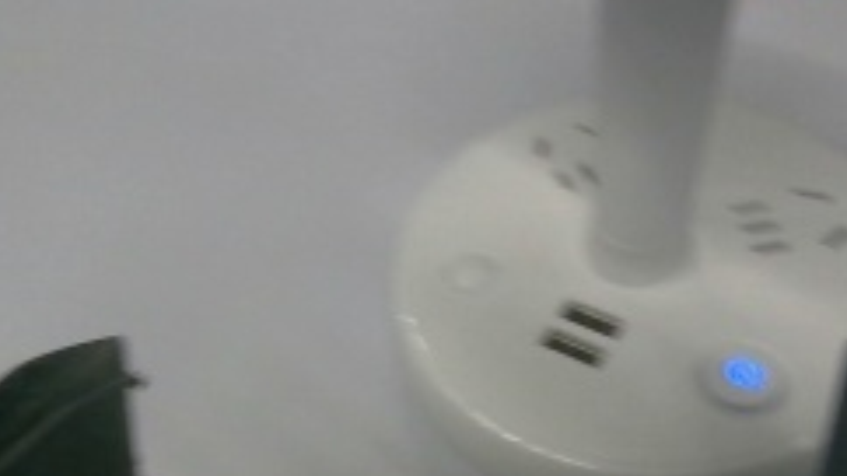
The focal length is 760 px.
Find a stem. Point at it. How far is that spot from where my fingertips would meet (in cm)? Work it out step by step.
Where the fingertips would meet: at (457, 376), depth ≈ 11.2 cm
Stem: at (673, 71), depth ≈ 12.8 cm
Forward = object depth - fingertip depth = 12.8 - 11.2 = 1.6 cm
Right of the fingertips ≈ 3.8 cm
Down from the fingertips ≈ -5.0 cm
Distance = sqrt(forward^2 + right^2 + down^2) = sqrt(1.6^2 + 3.8^2 + (-5.0)^2) = 6.5 cm
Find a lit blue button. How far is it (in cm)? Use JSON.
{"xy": [740, 376], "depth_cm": 15.1}
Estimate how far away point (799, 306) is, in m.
0.158
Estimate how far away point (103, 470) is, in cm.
7.9
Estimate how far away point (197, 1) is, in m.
0.338
